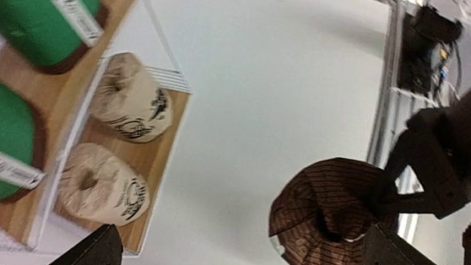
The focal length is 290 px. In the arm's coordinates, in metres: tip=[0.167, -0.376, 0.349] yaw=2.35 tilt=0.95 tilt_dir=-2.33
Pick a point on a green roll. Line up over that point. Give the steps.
Green roll: at (40, 2)
Spot straight below the gripper: (252, 244)
Error right in the picture ~ -0.167 m
Error up in the picture ~ 0.159 m
Picture right, in the arm's axes = (cos(yaw), sin(yaw)) = (cos(2.35), sin(2.35)) = (-0.703, 0.711)
Picture up, in the arm's axes = (-sin(yaw), cos(yaw)) = (-0.711, -0.703)
Move = error right * picture right + error up * picture up = -0.167 * (-0.703, 0.711) + 0.159 * (-0.711, -0.703) = (0.004, -0.231) m
Goal = tip + move = (0.167, -0.376) + (0.004, -0.231) = (0.171, -0.607) m
Length of the move = sqrt(0.004**2 + (-0.231)**2) = 0.231 m
Lined up already (within 0.02 m)? 0.231 >= 0.02, so no
